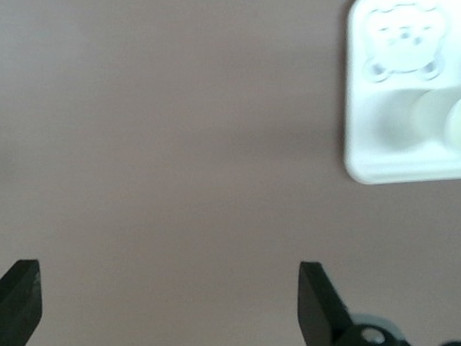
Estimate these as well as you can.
Give a pixel on the tray, and its distance along the optical axis in centimetres. If it isn't there, say 'absent'. -> (363, 163), 51.6 cm
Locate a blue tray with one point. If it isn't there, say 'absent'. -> absent
